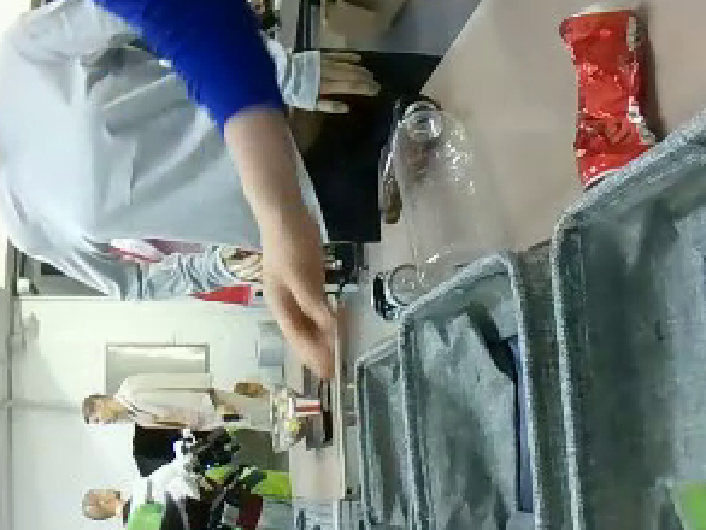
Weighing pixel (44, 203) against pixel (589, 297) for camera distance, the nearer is pixel (589, 297).
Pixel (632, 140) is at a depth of 0.52 metres.
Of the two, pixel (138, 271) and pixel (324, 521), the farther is pixel (324, 521).
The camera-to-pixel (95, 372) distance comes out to 5.27 metres.
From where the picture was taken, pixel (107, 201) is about 1.25 metres away.
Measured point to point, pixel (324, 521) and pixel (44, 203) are 1.45 metres apart.
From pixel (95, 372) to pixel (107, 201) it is 4.28 metres.
